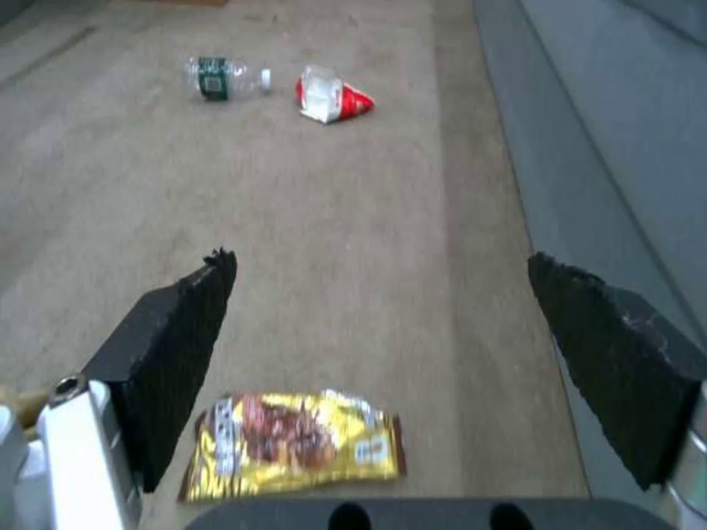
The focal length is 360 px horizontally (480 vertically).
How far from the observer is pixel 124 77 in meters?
0.828

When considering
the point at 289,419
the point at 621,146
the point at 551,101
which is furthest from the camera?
the point at 551,101

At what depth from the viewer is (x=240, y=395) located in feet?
1.186

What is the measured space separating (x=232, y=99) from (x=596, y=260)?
70.8 centimetres

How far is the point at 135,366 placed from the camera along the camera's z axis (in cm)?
7.0

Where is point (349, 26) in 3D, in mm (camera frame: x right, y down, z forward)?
(-18, -521, 1035)

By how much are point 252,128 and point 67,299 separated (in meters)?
0.379

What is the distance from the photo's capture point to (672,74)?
23.0 centimetres

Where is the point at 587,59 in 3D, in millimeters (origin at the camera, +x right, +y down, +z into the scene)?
(217, -146, 336)

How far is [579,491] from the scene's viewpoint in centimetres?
33.3

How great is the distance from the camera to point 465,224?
1.775 ft

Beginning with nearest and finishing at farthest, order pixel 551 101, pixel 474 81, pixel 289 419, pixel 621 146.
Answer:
pixel 621 146
pixel 289 419
pixel 551 101
pixel 474 81

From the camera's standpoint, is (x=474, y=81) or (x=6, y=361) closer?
(x=6, y=361)

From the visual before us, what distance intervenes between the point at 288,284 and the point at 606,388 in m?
0.408

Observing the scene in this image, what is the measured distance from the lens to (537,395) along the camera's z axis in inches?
15.11

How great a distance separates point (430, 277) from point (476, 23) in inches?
33.13

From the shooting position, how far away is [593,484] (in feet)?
1.064

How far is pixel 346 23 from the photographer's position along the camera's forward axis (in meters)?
1.051

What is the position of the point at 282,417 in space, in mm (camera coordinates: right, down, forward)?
(-72, 112, 354)

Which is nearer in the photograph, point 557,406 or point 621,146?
point 621,146

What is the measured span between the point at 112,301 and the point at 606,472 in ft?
1.801

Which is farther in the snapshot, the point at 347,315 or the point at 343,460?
the point at 347,315

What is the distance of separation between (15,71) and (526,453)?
1.175 m
